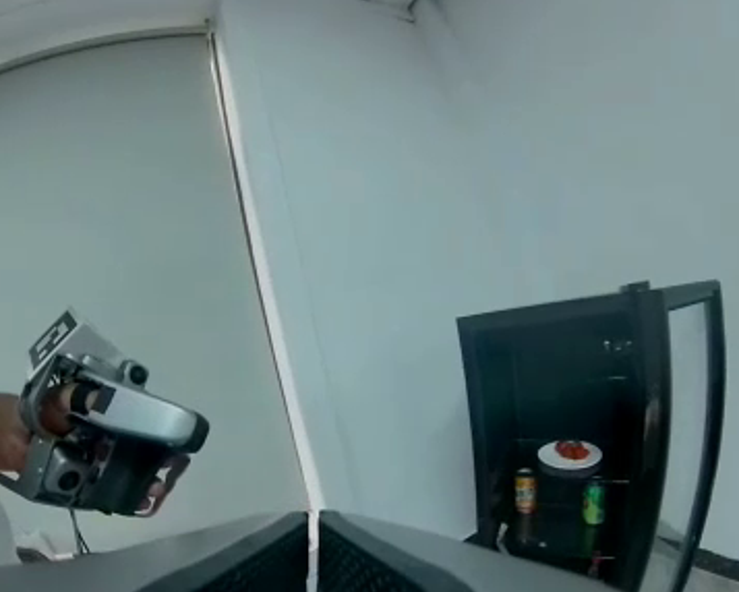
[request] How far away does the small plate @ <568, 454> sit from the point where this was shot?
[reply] 0.653 m
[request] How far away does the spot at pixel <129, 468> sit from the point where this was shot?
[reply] 0.163 m
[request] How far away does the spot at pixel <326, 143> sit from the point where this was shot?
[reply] 1.099 m
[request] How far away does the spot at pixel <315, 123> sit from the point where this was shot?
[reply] 1.099 m
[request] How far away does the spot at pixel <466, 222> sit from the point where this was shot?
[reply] 1.310 m
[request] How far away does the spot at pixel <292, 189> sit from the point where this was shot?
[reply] 1.012 m
